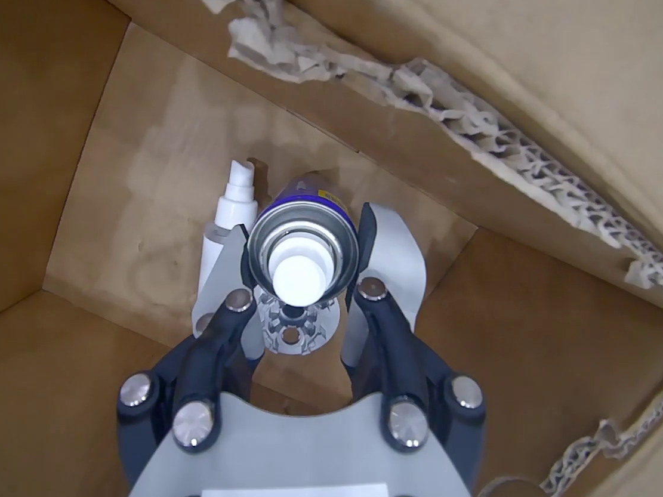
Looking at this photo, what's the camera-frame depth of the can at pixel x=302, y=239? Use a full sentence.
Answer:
In this image, the depth of the can at pixel x=302, y=239 is roughly 9.8 cm.
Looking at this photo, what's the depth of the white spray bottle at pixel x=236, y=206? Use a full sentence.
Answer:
In this image, the depth of the white spray bottle at pixel x=236, y=206 is roughly 18.8 cm.
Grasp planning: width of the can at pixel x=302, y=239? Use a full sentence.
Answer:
The width of the can at pixel x=302, y=239 is 4.4 cm.
